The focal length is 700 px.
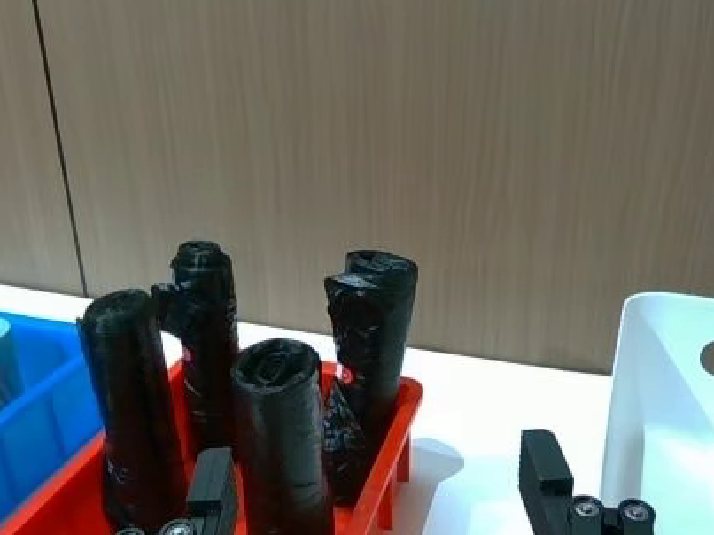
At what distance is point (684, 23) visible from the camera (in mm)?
491

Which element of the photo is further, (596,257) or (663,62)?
(596,257)

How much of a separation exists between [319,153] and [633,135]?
0.261 m

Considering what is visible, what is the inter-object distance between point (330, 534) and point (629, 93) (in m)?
0.382

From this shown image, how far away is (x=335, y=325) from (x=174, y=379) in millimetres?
131

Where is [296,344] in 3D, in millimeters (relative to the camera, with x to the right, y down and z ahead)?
(-29, 37, 337)

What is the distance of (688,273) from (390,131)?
26.9cm

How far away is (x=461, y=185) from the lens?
59.0 cm

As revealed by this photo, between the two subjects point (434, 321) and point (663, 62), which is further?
point (434, 321)

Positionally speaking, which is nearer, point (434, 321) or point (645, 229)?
point (645, 229)

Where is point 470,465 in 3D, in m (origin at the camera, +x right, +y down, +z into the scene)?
(0.082, 0.143, 0.511)

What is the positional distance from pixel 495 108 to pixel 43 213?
48.7cm

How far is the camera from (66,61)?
2.169 ft

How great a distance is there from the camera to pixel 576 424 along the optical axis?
0.549m

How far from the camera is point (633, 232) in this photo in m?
0.561

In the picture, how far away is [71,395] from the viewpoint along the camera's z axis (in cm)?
50.7

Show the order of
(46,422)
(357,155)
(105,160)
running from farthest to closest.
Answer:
(105,160)
(357,155)
(46,422)

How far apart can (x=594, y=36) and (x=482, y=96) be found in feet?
0.310

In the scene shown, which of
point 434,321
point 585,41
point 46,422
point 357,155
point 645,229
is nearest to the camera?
point 46,422

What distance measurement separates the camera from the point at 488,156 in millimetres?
573

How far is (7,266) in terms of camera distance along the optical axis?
2.581 feet

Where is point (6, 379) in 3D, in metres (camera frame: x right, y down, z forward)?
(-0.263, 0.084, 0.525)

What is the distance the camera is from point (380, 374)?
437 mm
